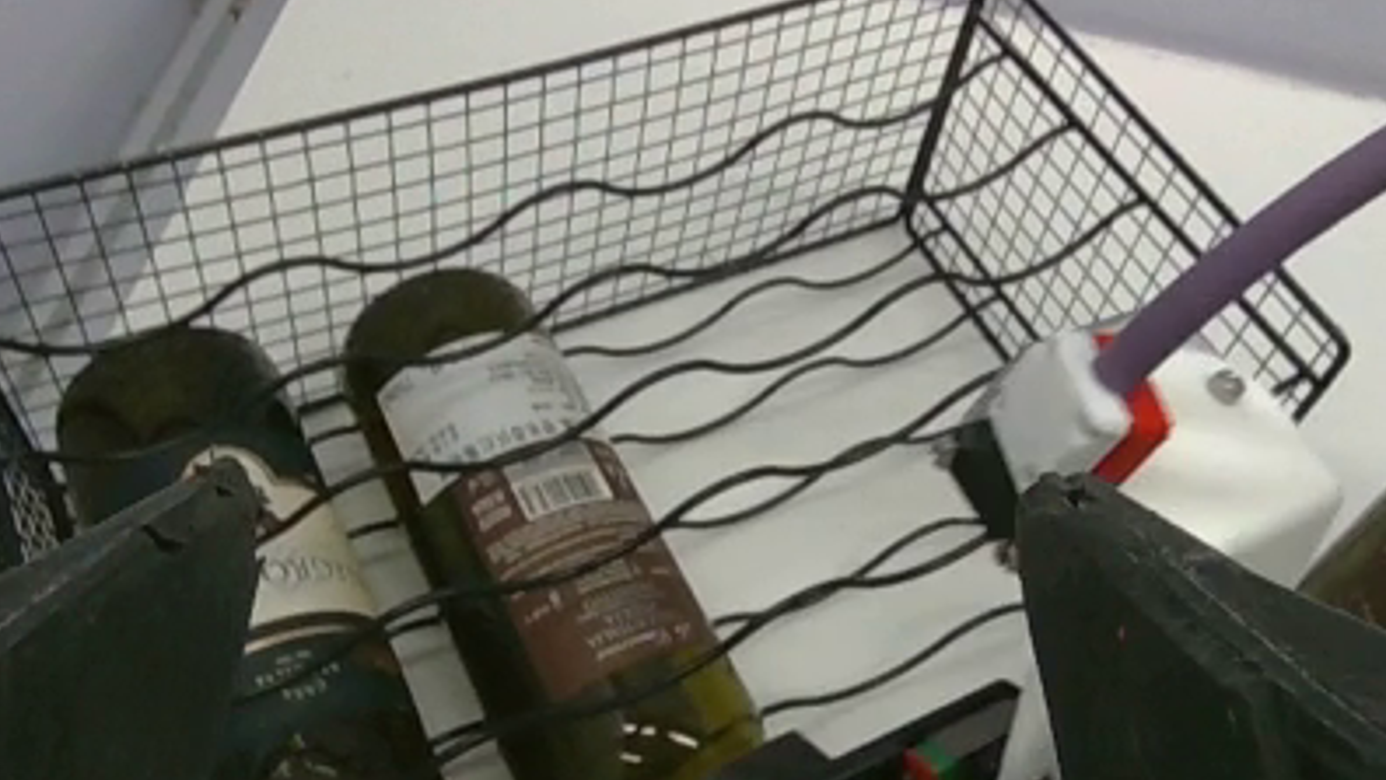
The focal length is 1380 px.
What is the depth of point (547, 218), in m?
0.593
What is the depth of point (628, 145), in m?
0.623
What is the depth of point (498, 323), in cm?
46.0
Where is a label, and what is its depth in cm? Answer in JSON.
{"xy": [470, 410], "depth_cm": 43.1}
